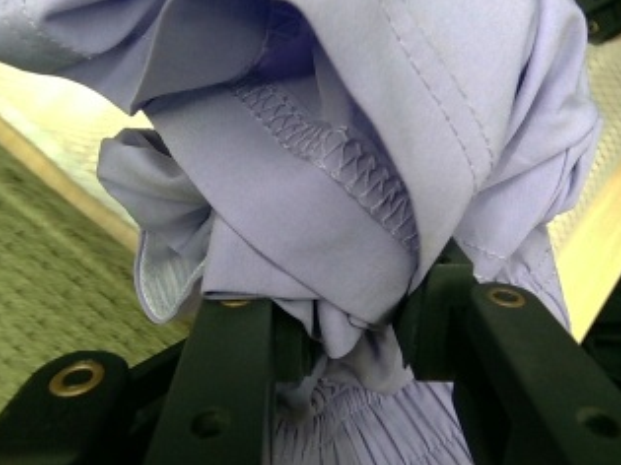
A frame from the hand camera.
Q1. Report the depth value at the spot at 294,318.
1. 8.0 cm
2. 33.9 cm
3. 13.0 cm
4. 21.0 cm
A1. 1. 8.0 cm

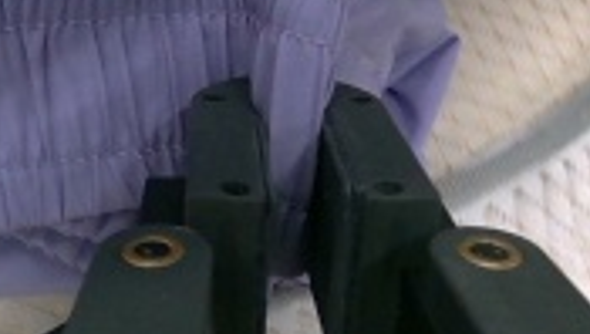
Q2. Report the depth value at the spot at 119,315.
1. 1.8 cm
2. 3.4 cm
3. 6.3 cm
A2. 3. 6.3 cm

